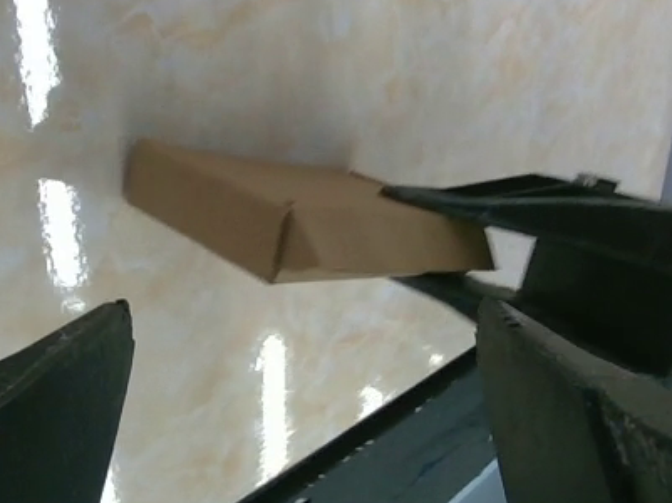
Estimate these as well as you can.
- the small brown cardboard box at pixel (290, 223) from gripper fingertips: 6 centimetres
